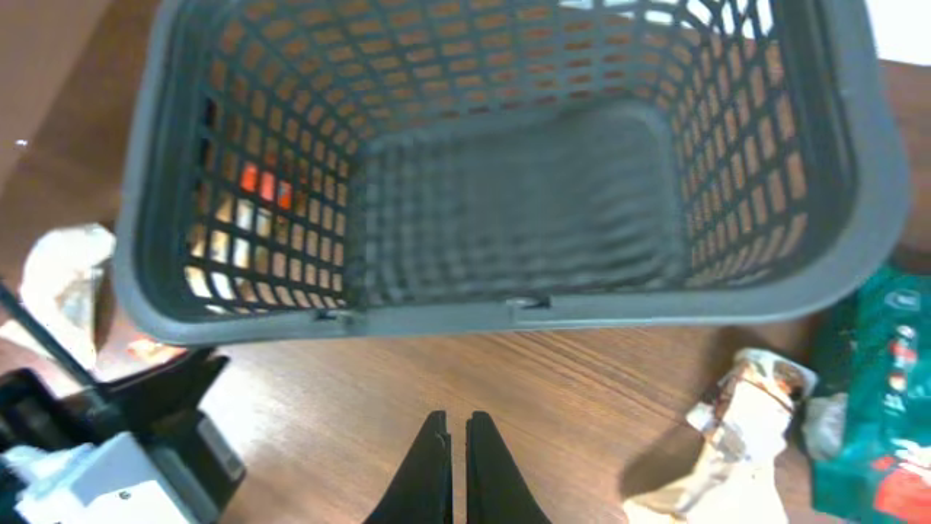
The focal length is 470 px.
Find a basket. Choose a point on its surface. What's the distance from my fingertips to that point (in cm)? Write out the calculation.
Where the fingertips would meet: pixel (460, 434), depth ≈ 9.5 cm
Basket: pixel (451, 166), depth ≈ 54.4 cm
Ahead = object depth − fingertip depth = 54.4 − 9.5 = 44.9 cm
Right of the fingertips ≈ -1.1 cm
Down from the fingertips ≈ -14.3 cm
Distance = √(ahead² + right² + down²) = √(44.9² + (-1.1)² + (-14.3)²) = 47.1 cm
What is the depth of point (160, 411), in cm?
23.9
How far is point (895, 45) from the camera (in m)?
0.467
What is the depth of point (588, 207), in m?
0.493
